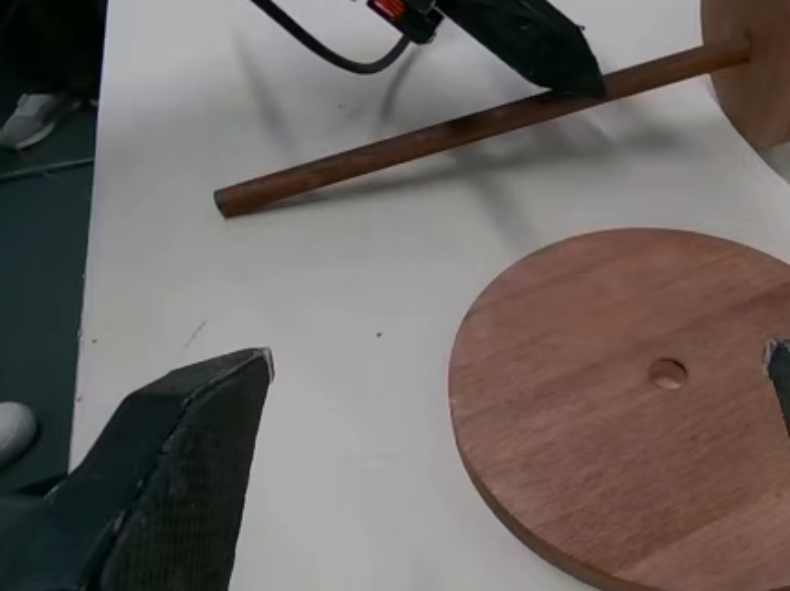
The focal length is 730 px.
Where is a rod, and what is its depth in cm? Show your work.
Pixel: (237, 200)
Endpoints: (217, 206), (747, 45)
Span in the image = sqrt((747 - 217)^2 + (206 - 45)^2) = 554 px
True span ≈ 24.0 cm
Depth = focal length * true span / span in the image = 730 * 24.0 / 554 = 31.6 cm
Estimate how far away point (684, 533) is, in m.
0.195
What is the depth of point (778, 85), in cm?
30.0
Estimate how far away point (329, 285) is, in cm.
28.4
